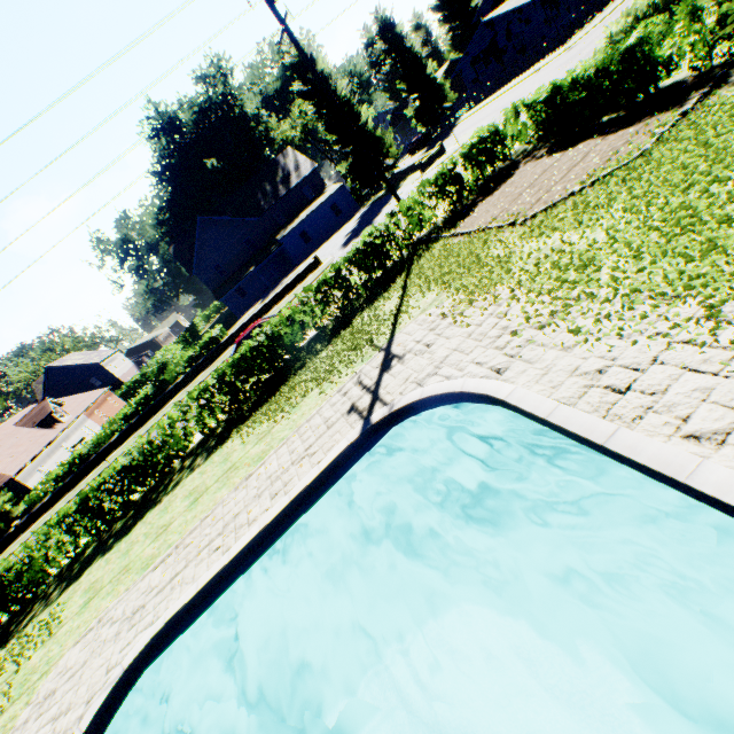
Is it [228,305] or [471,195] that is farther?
[228,305]

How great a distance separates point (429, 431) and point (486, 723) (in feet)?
15.0

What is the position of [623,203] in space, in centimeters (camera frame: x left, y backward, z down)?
(-536, -767, -342)

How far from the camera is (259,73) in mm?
70188

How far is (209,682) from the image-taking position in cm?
780

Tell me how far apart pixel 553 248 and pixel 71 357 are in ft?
242

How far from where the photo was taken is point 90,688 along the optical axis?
7273mm

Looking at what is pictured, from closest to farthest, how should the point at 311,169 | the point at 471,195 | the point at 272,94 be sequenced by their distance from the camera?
the point at 471,195, the point at 311,169, the point at 272,94

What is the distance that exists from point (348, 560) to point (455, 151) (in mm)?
29975

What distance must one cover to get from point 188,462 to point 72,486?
70.0ft

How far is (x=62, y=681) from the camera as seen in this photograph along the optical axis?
8.15m

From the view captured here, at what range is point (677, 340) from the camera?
4617 millimetres

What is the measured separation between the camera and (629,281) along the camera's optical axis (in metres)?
5.94

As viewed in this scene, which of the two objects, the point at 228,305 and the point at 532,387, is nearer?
the point at 532,387

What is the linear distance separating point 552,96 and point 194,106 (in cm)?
5809

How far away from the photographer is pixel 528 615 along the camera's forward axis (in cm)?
604

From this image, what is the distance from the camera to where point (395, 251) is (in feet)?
51.5

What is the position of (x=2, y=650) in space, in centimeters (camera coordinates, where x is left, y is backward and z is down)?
(1195, -1204, 931)

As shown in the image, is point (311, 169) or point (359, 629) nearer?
point (359, 629)

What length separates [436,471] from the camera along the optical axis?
27.8 feet

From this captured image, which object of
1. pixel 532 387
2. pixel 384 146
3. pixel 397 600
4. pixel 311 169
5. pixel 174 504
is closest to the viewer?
pixel 532 387

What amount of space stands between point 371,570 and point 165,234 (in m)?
62.6

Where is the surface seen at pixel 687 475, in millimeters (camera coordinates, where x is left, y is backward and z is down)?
(-3031, -3471, 1025)
